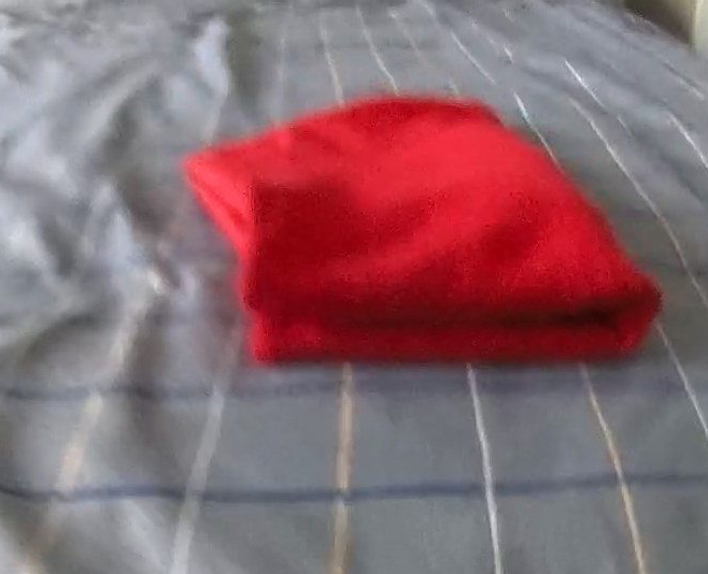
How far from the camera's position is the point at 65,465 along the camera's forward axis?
212 mm

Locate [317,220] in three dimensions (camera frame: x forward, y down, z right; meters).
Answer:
(0.265, -0.027, -0.014)

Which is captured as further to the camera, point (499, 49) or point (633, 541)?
point (499, 49)

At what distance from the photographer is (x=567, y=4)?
1015mm

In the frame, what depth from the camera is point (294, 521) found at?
0.197 meters

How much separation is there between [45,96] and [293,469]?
0.533 meters

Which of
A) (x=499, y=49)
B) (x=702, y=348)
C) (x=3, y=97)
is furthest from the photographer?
(x=499, y=49)

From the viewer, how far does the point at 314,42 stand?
28.39 inches

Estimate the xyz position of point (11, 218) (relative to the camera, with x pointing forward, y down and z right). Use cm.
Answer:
(36.7, -5.0, -20.5)

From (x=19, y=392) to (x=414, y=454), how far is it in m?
0.157

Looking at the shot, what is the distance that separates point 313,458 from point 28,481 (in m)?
0.102

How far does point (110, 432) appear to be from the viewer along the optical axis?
8.86 inches

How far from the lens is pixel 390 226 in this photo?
0.898ft

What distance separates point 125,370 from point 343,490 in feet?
0.348

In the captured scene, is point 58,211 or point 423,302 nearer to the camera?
point 423,302

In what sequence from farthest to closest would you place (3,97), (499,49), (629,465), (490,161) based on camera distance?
(499,49), (3,97), (490,161), (629,465)

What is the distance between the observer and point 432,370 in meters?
0.258

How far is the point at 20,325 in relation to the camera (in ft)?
0.915

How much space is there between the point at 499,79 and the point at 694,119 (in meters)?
0.183

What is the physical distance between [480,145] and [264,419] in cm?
21.3

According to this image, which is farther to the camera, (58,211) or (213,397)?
(58,211)

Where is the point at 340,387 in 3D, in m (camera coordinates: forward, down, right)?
(0.247, 0.038, -0.005)

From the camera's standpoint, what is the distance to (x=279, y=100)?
20.63 inches
